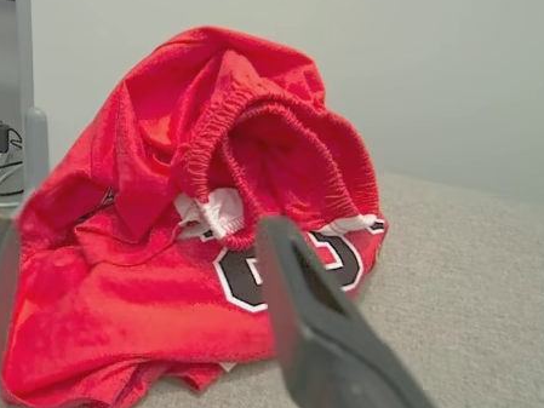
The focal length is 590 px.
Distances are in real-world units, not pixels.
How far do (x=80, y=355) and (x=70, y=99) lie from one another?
71.3cm

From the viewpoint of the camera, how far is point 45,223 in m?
0.36

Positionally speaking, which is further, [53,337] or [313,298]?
[53,337]

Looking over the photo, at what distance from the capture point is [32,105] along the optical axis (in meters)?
0.91

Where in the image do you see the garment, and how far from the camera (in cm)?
[189,217], 31.4 cm

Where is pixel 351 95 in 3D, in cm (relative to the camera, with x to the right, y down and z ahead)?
(10.2, -14.4, 81.8)

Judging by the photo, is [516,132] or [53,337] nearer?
[53,337]

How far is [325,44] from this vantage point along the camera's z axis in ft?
2.61

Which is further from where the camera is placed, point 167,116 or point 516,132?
point 516,132

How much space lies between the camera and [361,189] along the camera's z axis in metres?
0.35

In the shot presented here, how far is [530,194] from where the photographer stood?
82.7 centimetres

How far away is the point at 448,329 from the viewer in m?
0.35

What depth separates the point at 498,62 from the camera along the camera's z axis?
76.8cm

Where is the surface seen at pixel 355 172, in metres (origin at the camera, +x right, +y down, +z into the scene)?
(0.045, -0.018, 0.348)

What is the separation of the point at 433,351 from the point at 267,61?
0.18 metres

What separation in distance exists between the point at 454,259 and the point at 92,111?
25.68 inches

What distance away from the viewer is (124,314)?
0.944 ft

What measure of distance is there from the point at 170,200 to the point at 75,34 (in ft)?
2.07
